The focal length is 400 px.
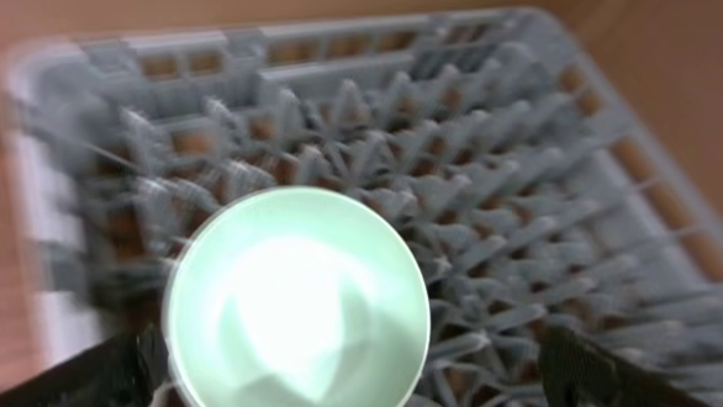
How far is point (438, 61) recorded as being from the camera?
1.390 feet

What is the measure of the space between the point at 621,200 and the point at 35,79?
487 millimetres

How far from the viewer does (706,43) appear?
1.360 feet

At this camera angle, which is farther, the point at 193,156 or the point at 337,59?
the point at 337,59

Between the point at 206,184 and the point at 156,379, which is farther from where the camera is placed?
the point at 206,184

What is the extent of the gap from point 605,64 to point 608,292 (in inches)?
11.27

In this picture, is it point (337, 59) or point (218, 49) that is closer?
point (218, 49)

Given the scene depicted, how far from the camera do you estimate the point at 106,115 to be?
0.986ft

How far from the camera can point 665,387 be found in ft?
0.213

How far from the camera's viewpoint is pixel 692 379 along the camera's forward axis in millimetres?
347

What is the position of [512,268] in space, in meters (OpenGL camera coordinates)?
(0.140, -0.060, -0.376)

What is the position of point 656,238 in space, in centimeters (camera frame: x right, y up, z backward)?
(27.5, -3.3, -37.8)

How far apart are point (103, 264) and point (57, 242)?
0.079 meters

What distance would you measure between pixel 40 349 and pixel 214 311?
0.477 feet

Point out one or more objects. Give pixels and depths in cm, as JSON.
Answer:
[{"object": "pale green bowl", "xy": [295, 302], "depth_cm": 23.4}]

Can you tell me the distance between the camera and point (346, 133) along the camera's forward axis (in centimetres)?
38.7

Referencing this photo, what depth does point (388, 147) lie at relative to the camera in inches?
15.64

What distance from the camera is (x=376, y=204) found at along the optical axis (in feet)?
1.166
